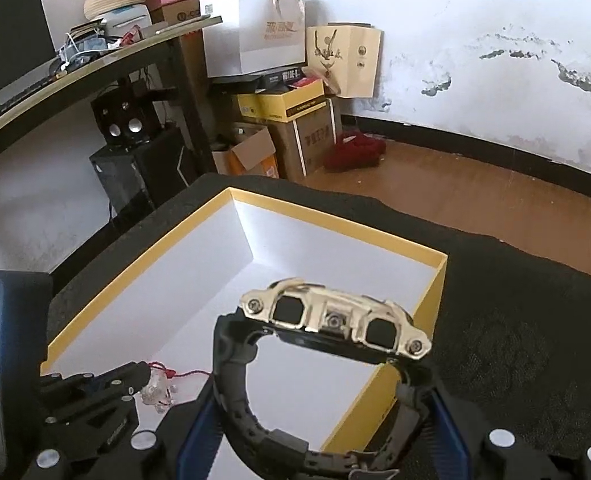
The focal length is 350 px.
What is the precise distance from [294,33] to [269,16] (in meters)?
0.19

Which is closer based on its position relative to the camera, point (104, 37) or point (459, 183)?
point (104, 37)

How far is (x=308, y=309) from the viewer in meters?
0.09

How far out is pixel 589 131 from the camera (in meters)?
0.97

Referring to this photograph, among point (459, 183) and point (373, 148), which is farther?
point (373, 148)

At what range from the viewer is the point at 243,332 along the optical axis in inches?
3.97

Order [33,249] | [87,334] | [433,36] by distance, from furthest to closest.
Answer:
[433,36] > [33,249] > [87,334]

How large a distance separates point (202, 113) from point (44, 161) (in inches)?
26.39

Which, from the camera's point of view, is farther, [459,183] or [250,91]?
[459,183]

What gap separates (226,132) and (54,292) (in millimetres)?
976

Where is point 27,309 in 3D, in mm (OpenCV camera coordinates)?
(-115, 24, 113)

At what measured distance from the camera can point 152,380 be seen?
25.2 cm

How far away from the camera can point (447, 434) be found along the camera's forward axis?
0.07 meters

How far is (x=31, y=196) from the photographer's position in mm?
1017

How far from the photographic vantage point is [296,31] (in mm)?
1306

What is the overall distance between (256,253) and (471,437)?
36.5 cm

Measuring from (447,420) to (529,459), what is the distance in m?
0.03

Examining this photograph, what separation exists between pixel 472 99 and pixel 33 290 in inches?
60.73

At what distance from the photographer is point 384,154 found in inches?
60.36

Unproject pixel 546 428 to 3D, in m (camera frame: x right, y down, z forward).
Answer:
(0.212, 0.154, 0.206)

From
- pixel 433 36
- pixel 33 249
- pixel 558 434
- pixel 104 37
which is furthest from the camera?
pixel 433 36

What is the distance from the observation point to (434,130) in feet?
4.76

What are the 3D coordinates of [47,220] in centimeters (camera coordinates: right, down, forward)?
(-95.6, -11.0, 109.9)
